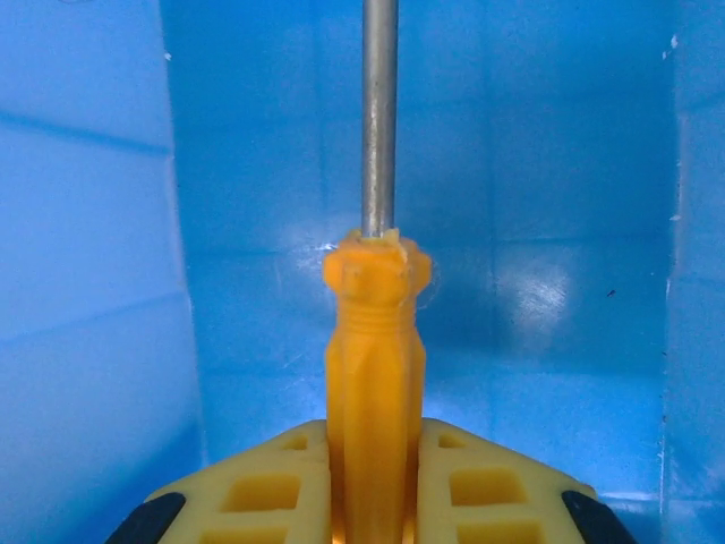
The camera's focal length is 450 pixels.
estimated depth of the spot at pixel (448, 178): 11.0 cm
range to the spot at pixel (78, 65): 9.3 cm
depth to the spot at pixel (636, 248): 10.6 cm
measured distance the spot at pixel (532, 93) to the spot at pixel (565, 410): 7.9 cm
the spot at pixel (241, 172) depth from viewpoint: 11.9 cm
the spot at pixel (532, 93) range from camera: 10.4 cm
